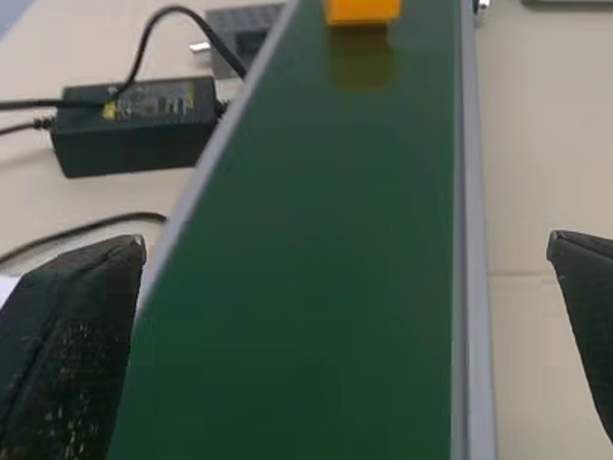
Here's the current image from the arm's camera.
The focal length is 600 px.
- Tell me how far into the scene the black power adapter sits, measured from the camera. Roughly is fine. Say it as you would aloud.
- thirty-four centimetres
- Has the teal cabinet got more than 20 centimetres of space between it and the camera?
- not in the image
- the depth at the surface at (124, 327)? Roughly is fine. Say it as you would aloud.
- nine centimetres
